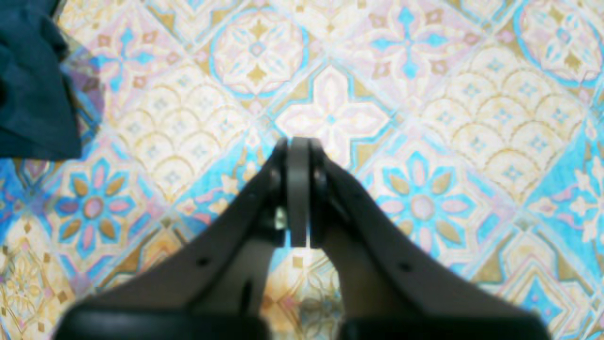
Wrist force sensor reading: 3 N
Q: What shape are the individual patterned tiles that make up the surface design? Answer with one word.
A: Square
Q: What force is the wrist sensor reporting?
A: The wrist sensor is reporting a force of 3 N.
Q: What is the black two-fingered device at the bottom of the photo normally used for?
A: Gripping and picking up objects
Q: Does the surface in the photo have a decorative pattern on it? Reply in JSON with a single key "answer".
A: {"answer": "yes"}
Q: how far the spot @ (32, 94) from point (373, 118)
[cm]
A: 25.0 centimetres
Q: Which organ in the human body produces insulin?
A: The pancreas
